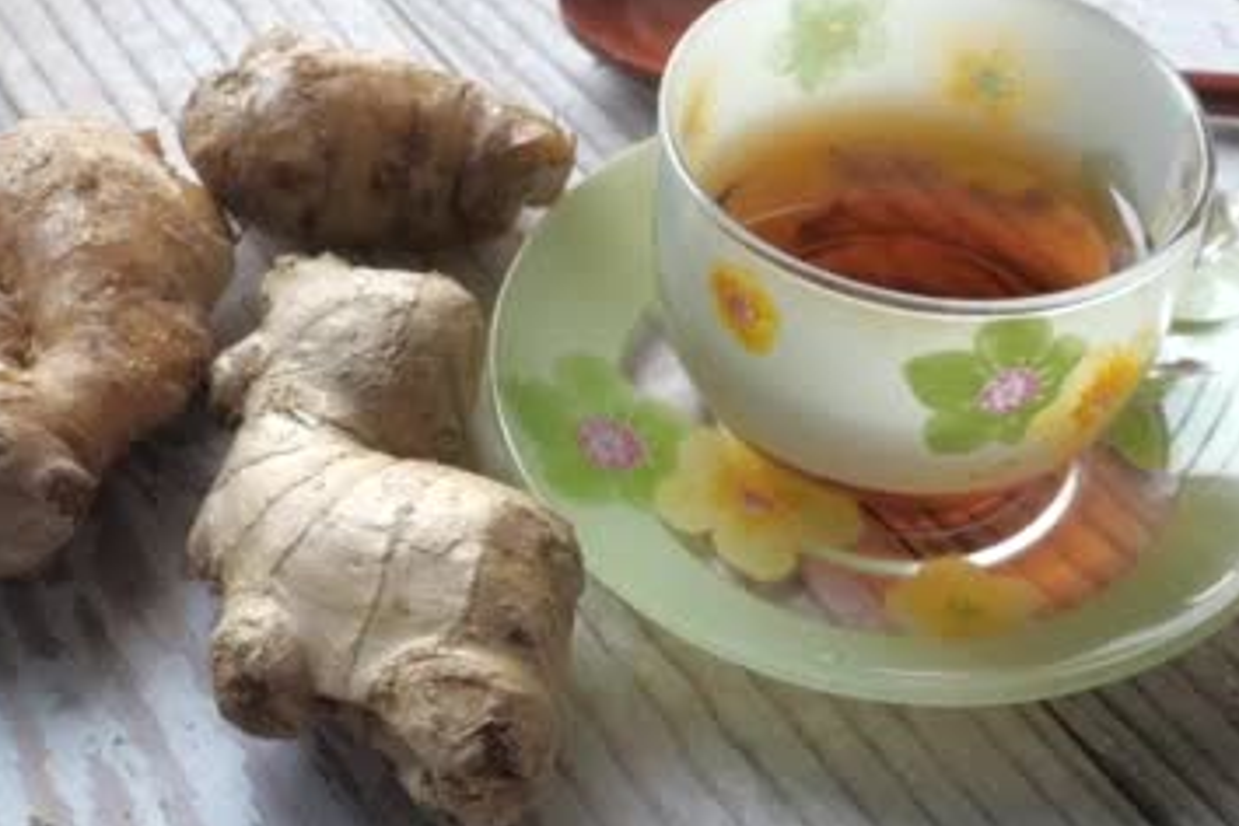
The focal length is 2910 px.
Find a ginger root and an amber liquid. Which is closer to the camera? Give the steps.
Ginger root: pixel (379, 544), depth ≈ 43.0 cm
Amber liquid: pixel (925, 204), depth ≈ 49.7 cm
Compare the depths: 43.0 < 49.7
Closer to the camera: ginger root
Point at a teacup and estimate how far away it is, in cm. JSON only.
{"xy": [957, 348], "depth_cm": 42.6}
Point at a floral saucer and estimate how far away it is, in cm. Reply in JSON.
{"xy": [852, 551], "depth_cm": 45.7}
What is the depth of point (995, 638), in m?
0.44
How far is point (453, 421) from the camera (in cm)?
46.9
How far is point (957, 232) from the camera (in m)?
0.49
